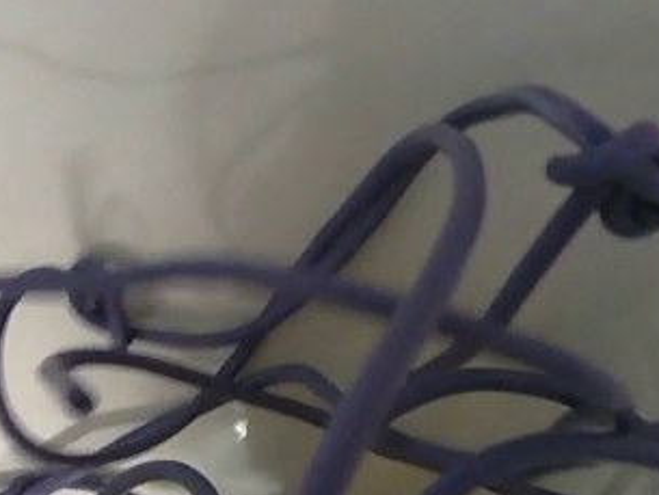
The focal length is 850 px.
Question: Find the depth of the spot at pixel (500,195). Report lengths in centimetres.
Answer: 7.6

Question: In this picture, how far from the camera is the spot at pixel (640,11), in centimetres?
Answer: 6.7

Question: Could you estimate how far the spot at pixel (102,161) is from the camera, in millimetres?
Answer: 83

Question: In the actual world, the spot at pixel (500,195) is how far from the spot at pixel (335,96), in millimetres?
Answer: 17

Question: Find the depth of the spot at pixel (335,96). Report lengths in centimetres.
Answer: 7.5

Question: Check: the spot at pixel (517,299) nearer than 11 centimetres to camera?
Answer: Yep.

